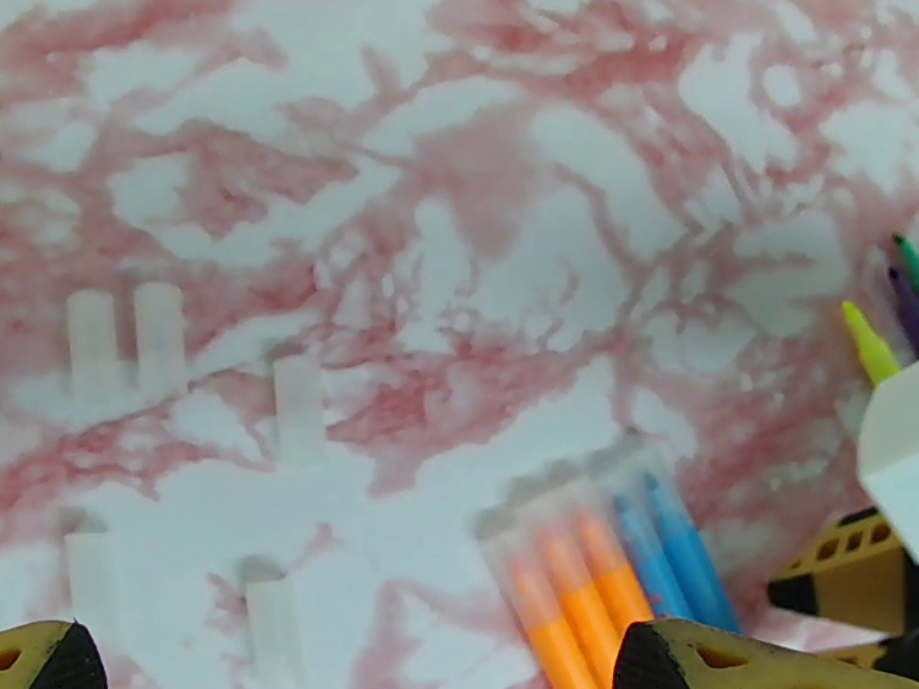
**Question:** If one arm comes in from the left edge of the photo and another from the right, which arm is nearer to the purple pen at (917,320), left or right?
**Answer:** Right

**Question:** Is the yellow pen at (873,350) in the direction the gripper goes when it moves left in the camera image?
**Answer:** No

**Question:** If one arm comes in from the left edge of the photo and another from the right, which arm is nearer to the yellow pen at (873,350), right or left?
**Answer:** Right

